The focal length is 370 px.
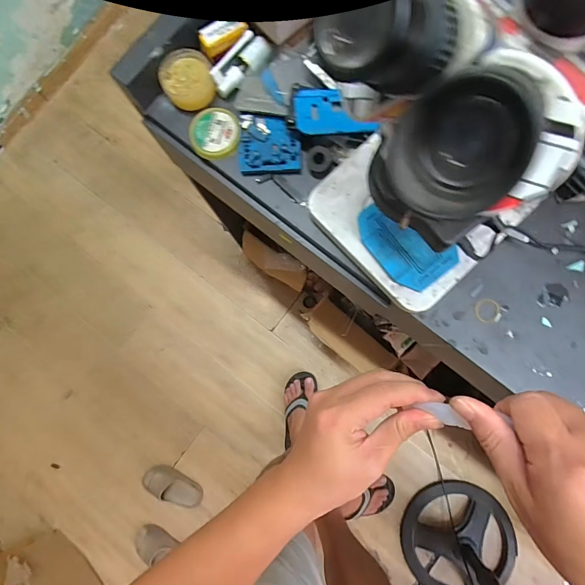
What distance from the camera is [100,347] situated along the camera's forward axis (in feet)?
4.208

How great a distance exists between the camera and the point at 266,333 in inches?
48.85

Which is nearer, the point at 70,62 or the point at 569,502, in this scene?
the point at 569,502

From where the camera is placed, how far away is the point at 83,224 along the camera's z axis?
4.399 ft

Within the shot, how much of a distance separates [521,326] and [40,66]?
1691 mm

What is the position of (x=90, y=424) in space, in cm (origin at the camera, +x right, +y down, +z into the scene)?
(-67.0, 44.1, 122.0)

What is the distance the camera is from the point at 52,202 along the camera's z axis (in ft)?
4.453

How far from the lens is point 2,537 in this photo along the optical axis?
1.172m

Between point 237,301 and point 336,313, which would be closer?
point 336,313

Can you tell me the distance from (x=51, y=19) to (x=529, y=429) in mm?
1756

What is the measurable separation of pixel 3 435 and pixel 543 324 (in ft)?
5.071

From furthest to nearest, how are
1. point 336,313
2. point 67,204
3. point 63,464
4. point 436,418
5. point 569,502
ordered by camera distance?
point 67,204 → point 63,464 → point 336,313 → point 436,418 → point 569,502

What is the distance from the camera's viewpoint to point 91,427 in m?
1.220

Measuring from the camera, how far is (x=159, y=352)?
1.278 meters

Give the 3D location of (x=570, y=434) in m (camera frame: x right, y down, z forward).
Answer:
(0.161, 0.082, 0.212)

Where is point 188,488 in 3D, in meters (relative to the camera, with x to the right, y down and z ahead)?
(-0.329, 0.616, 1.156)

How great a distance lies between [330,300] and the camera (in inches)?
40.68

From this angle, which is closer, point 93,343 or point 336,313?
point 336,313

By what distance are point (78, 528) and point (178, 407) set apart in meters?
0.469

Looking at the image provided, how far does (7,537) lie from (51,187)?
118.9 cm

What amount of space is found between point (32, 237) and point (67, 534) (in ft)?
3.295

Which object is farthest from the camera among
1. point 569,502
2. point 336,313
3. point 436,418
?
point 336,313

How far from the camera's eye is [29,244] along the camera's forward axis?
1322 mm
